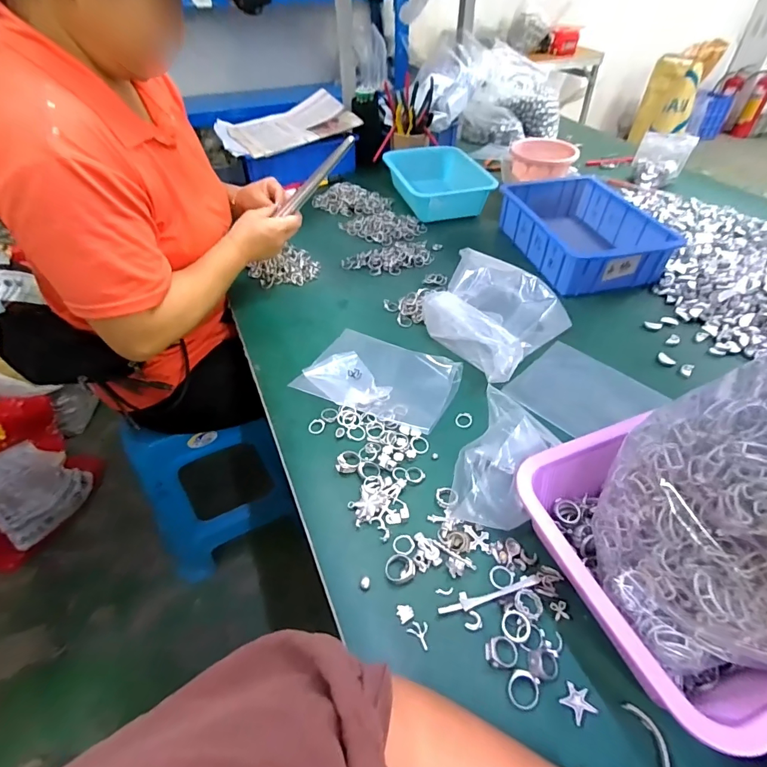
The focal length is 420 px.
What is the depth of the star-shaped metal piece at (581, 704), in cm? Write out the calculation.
Endpoints: (567, 680), (592, 714)
Actual size ≈ 3.2 cm
Apparent size = sqrt((592 - 567)^2 + (714 - 680)^2) = 42 px
Distance from the camera = focal length * actual size / apparent size = 420 * 3.2 / 42 = 32.0 cm
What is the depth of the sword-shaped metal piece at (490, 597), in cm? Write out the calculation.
Endpoints: (438, 613), (540, 579)
Actual size ≈ 9.8 cm
Apparent size = sqrt((540 - 438)^2 + (613 - 579)^2) = 108 px
Distance from the camera = focal length * actual size / apparent size = 420 * 9.8 / 108 = 38.1 cm
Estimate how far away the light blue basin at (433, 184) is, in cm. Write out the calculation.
Endpoints: (393, 184), (498, 184)
Actual size ≈ 24.4 cm
Apparent size = 498 - 393 = 105 px
Distance from the camera = focal length * actual size / apparent size = 420 * 24.4 / 105 = 97.6 cm
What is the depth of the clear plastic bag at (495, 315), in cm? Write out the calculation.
Endpoints: (461, 250), (565, 331)
Actual size ≈ 19.0 cm
Apparent size = sqrt((565 - 461)^2 + (331 - 250)^2) = 132 px
Distance from the camera = focal length * actual size / apparent size = 420 * 19.0 / 132 = 60.5 cm
